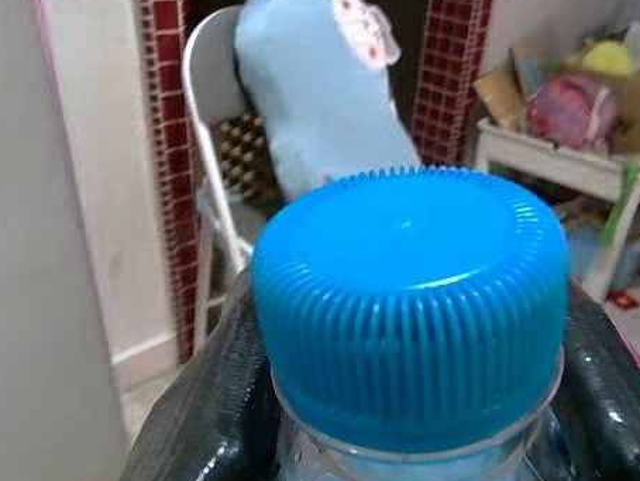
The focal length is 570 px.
What's the range from the camera to the blue cap near 410,301?
Answer: About 5.5 cm.
What's the range from the camera to the point at 226,390?
Answer: About 6.5 cm.
What's the range from the camera to the point at 278,144?
Answer: About 94.7 cm.
